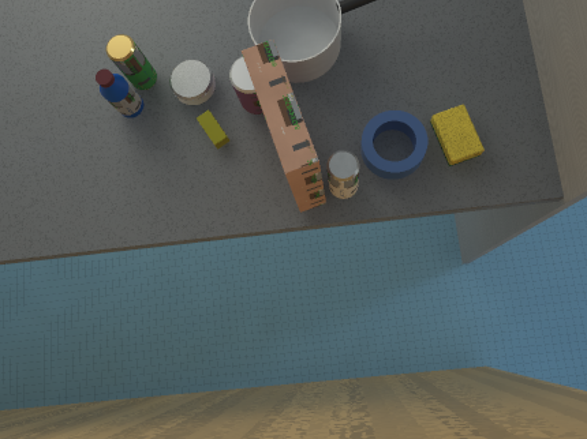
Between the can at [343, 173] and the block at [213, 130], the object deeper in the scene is the block.
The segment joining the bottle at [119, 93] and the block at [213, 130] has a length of eighteen centimetres.
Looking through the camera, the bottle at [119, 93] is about one hundred four centimetres away.
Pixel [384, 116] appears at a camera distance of one hundred four centimetres.
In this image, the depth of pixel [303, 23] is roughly one hundred fourteen centimetres.
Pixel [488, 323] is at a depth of one hundred ninety-one centimetres.
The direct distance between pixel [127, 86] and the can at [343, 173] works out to forty-four centimetres.
